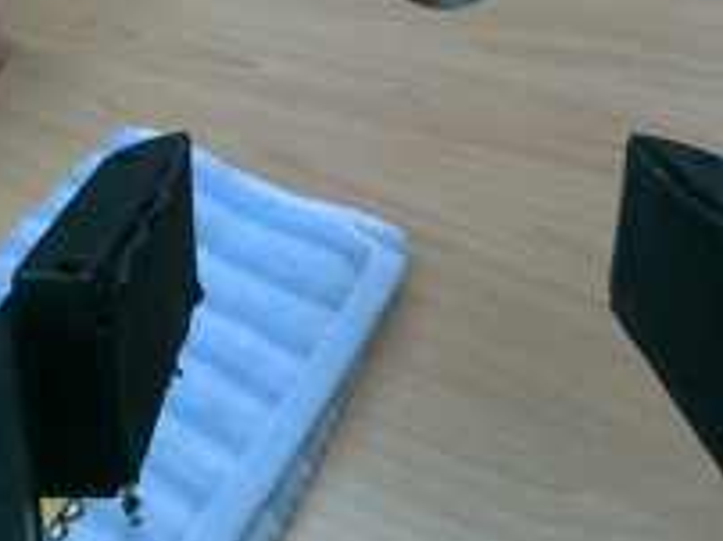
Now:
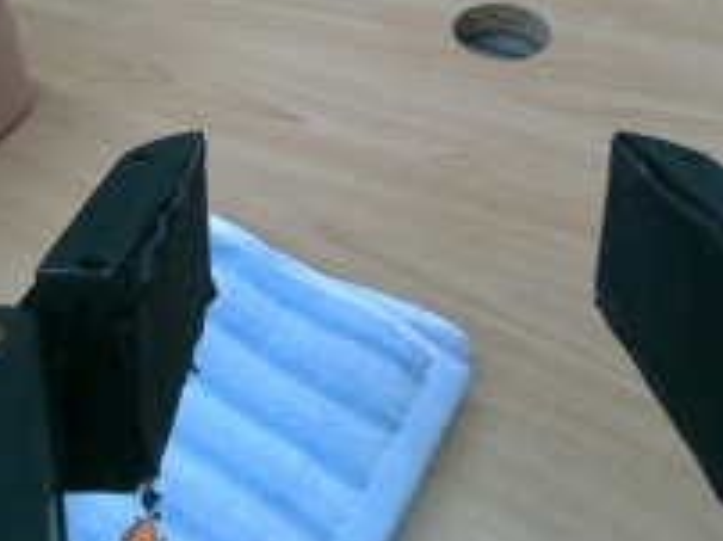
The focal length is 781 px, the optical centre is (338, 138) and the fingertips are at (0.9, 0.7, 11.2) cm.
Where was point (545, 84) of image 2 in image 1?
[483, 29]
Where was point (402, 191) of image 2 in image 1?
[349, 122]
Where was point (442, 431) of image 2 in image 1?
[379, 312]
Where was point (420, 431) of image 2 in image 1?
[360, 311]
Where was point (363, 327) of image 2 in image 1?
[308, 225]
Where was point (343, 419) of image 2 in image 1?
[290, 303]
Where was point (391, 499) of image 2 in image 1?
[334, 367]
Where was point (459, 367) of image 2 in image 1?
[396, 257]
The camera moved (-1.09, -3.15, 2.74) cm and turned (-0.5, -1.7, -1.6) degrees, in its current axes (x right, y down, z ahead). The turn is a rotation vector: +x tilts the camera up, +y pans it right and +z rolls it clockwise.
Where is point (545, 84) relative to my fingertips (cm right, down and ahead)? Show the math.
Match in image 1: (483, 29)
Lens distortion: small
With the camera's turn undone = (483, 29) rotated by (0.5, 1.7, 1.6) degrees = (510, 26)
Parallax in y = 26 - 84 = -58 px
Pixels from centre = 26 - 138 = -112 px
Depth = (focal length × move down - pixels from centre × move ahead) / parallax = (781 × (-3.15) - (-112) × 2.74) / (-58) = (-2460.15 - (-306.88)) / (-58) = -2153.27 / (-58) = 37.1 cm
Right of the camera = (x - centre x) × depth / focal length = (545 - 338) × 37.1 / 781 = 9.8 cm
Down from the camera = (y - centre y) × depth / focal length = (84 - 138) × 37.1 / 781 = -2.6 cm
From the fingertips = (right, down, depth) - fingertips = (9.8, -2.6, 37.1) - (0.9, 0.7, 11.2) = (8.9, -3.3, 25.9) cm
Would the fingertips close on that exact spot? no
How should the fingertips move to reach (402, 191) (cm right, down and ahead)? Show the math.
Match in image 1: (349, 122)
Lens distortion: small
With the camera's turn undone = (349, 122) rotated by (0.5, 1.7, 1.6) degrees = (373, 116)
Parallax in y = 116 - 191 = -75 px
Pixels from centre = 116 - 138 = -22 px
Depth = (focal length × move down - pixels from centre × move ahead) / parallax = (781 × (-3.15) - (-22) × 2.74) / (-75) = (-2460.15 - (-60.28)) / (-75) = -2399.87 / (-75) = 32.0 cm
Right of the camera = (x - centre x) × depth / focal length = (402 - 338) × 32.0 / 781 = 2.6 cm
Down from the camera = (y - centre y) × depth / focal length = (191 - 138) × 32.0 / 781 = 2.2 cm
From the fingertips = (right, down, depth) - fingertips = (2.6, 2.2, 32.0) - (0.9, 0.7, 11.2) = (1.7, 1.5, 20.8) cm
Would the fingertips close on that exact spot? no
